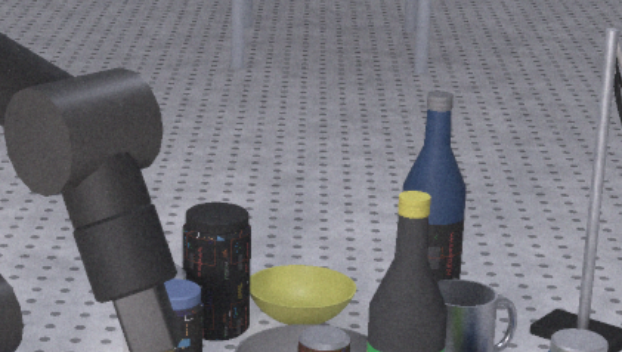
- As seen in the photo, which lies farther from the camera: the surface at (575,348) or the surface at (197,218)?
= surface at (197,218)
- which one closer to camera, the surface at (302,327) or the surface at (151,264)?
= surface at (151,264)
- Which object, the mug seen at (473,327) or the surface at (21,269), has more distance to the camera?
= surface at (21,269)
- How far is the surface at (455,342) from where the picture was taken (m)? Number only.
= 1.67
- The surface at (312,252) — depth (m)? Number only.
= 2.08
